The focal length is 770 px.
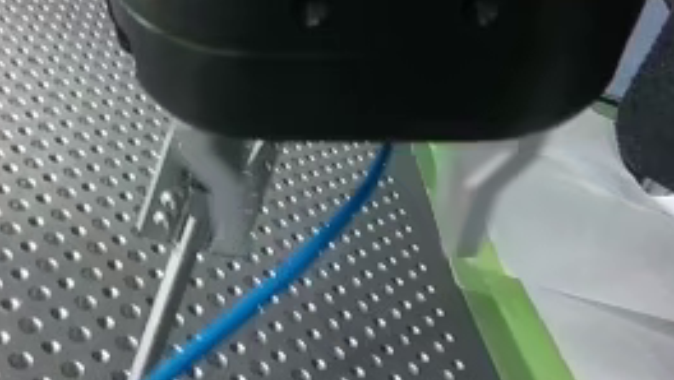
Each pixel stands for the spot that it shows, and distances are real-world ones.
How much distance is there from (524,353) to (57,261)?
0.835 ft

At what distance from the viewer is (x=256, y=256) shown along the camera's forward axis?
417 millimetres

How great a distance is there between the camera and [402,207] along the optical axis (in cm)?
52.8

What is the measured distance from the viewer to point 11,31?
1.716ft

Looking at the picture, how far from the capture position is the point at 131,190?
16.65 inches

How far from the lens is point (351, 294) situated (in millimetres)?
420

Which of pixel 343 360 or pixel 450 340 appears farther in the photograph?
pixel 450 340

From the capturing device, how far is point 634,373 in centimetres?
46.5

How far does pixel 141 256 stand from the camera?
381 mm

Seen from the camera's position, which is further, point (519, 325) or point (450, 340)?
point (519, 325)

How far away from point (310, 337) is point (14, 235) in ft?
0.488

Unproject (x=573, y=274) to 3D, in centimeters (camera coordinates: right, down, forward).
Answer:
(16.3, 5.9, 54.9)

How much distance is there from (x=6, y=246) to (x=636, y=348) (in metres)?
0.373

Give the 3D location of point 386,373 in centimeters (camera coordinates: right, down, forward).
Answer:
(2.4, 8.9, 37.8)

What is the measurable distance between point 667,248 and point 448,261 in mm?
287

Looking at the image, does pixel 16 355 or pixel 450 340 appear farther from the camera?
pixel 450 340

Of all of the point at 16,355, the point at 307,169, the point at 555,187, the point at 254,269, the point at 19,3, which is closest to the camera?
the point at 16,355

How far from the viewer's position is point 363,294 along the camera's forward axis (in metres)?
0.425

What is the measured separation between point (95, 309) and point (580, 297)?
321 mm

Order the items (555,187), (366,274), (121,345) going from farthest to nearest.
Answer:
(555,187) > (366,274) > (121,345)

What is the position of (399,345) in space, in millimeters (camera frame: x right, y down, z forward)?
(32, 80, 399)

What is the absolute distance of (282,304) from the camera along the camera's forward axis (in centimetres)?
39.0

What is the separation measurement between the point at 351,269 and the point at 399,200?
0.105 meters
